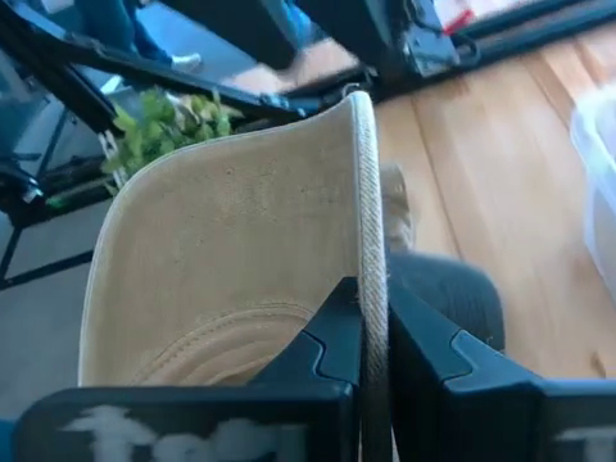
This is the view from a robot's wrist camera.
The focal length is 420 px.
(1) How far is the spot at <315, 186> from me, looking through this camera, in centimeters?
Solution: 15.8 centimeters
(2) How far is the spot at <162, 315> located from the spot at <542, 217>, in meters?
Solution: 0.351 meters
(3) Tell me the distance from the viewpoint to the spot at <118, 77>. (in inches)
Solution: 20.1 inches
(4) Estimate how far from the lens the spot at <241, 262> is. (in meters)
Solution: 0.173 meters
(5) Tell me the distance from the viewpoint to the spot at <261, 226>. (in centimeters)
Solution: 17.2 centimeters
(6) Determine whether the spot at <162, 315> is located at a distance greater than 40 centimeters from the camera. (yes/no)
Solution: no
